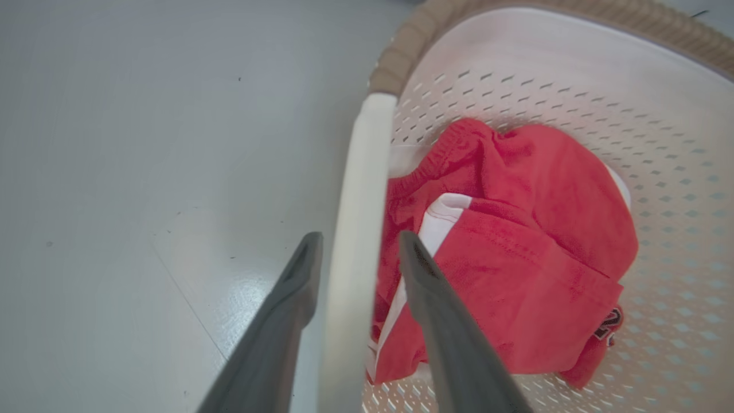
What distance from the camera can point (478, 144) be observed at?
177 mm

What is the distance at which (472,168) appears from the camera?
0.180 m

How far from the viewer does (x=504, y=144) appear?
6.83 inches
